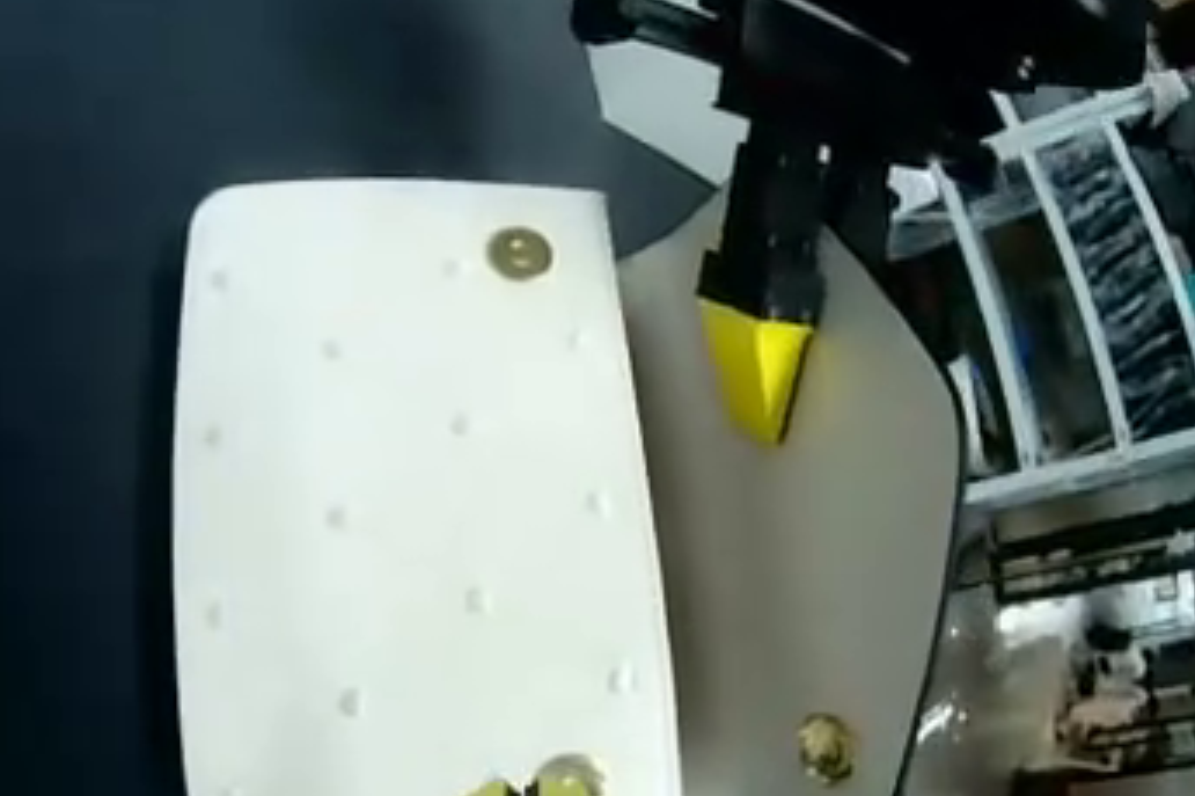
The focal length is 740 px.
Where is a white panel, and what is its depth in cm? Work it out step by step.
Pixel: (390, 543)
Opposite edges: (173, 558), (651, 517)
Apparent size = sqrt((651 - 173)^2 + (558 - 517)^2) = 480 px
Actual size: about 13.1 cm
Distance = focal length * actual size / apparent size = 740 * 13.1 / 480 = 20.2 cm
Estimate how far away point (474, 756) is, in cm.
18.0
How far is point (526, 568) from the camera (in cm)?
19.5
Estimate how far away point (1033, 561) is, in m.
1.986
